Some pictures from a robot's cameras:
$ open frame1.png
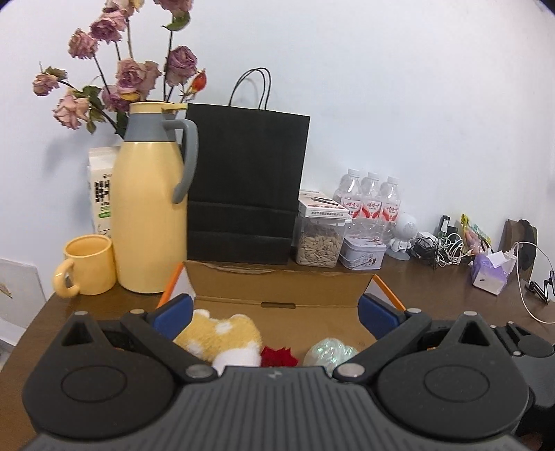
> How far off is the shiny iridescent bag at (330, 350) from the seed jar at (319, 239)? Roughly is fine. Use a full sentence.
The Euclidean distance from the seed jar at (319, 239) to the shiny iridescent bag at (330, 350) measures 322 mm.
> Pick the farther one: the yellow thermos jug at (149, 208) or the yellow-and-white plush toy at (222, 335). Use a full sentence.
Depth comparison of the yellow thermos jug at (149, 208) and the yellow-and-white plush toy at (222, 335): the farther is the yellow thermos jug.
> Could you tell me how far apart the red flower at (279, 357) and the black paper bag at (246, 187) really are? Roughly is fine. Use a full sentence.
The 3D distance between the red flower at (279, 357) and the black paper bag at (246, 187) comes to 348 mm.
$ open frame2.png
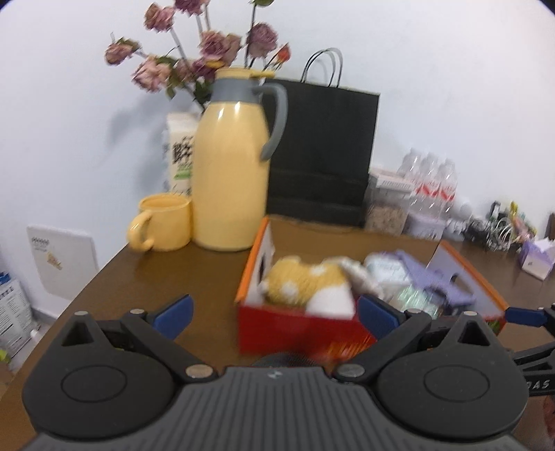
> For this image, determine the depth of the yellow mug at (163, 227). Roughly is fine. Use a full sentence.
Relative to the camera, the yellow mug at (163, 227) sits at a depth of 405 mm.
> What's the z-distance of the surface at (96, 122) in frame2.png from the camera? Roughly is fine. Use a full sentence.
The depth of the surface at (96, 122) in frame2.png is 593 mm.
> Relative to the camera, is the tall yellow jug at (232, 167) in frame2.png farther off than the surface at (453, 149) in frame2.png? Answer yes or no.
no
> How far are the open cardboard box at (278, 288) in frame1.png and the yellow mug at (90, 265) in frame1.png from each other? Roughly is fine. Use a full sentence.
Measured point to point, the open cardboard box at (278, 288) in frame1.png and the yellow mug at (90, 265) in frame1.png are 317 mm apart.
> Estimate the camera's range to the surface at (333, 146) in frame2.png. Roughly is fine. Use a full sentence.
Looking through the camera, the surface at (333, 146) in frame2.png is about 527 mm away.
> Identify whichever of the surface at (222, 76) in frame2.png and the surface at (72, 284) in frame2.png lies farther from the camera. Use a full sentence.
Of the surface at (222, 76) in frame2.png and the surface at (72, 284) in frame2.png, the one with the larger depth is the surface at (72, 284) in frame2.png.
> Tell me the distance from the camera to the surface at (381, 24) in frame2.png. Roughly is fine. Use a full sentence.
The camera sees the surface at (381, 24) in frame2.png at a depth of 489 mm.
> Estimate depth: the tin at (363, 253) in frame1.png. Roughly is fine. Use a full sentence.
The camera depth at the tin at (363, 253) in frame1.png is 591 mm.
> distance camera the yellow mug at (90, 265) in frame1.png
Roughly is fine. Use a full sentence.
From where the picture was taken, the yellow mug at (90, 265) in frame1.png is about 341 mm away.
